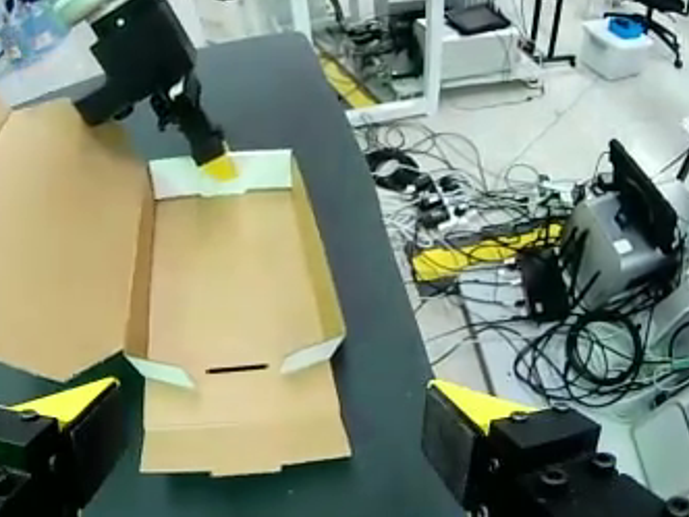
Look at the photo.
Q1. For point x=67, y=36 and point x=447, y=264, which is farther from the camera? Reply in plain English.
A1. Point x=67, y=36 sits farther back.

